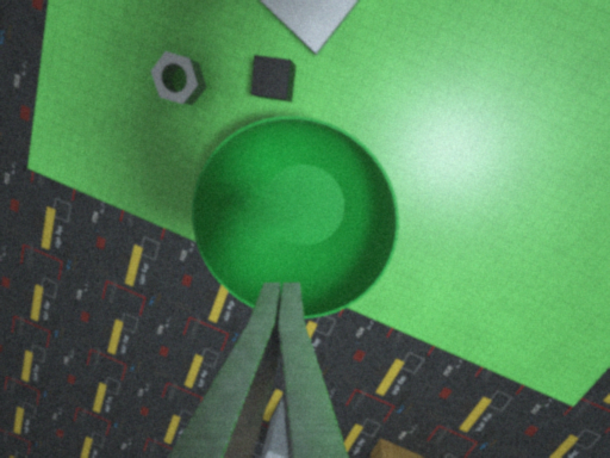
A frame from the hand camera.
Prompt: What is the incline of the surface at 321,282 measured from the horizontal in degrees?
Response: 59°

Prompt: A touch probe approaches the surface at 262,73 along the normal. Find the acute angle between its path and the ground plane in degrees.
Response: 90°

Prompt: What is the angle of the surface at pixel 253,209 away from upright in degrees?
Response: 51°

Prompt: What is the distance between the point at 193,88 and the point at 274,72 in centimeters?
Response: 7.8 cm

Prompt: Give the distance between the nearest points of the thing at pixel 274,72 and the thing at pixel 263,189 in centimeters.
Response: 2.3 cm

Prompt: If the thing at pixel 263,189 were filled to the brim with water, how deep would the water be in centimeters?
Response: 7.2 cm

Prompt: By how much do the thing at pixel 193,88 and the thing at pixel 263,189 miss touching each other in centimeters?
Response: 6.9 cm

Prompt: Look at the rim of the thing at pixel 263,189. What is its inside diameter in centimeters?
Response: 16.3 cm

